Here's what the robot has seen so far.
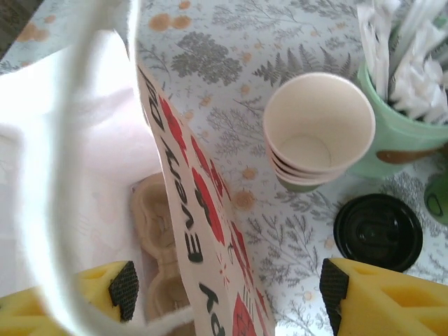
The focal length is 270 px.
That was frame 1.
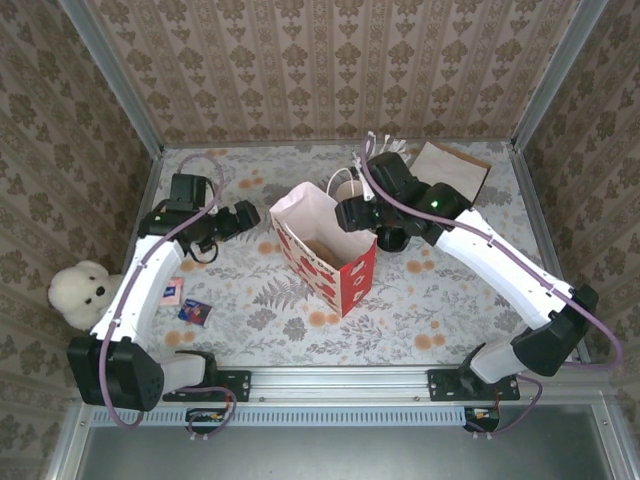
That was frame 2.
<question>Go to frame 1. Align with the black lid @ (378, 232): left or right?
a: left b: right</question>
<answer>b</answer>
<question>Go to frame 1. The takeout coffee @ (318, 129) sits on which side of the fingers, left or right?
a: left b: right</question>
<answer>b</answer>
